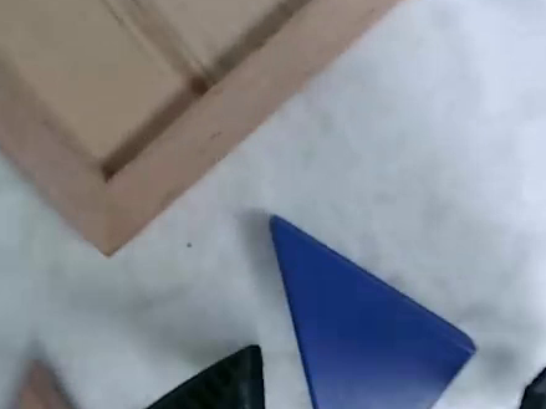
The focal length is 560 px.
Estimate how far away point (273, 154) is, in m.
0.108
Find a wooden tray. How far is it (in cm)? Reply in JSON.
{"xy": [116, 87], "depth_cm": 10.3}
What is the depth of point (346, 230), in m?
0.112
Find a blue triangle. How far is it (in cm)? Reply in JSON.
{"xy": [381, 357], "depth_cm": 11.1}
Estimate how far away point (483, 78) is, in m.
0.105
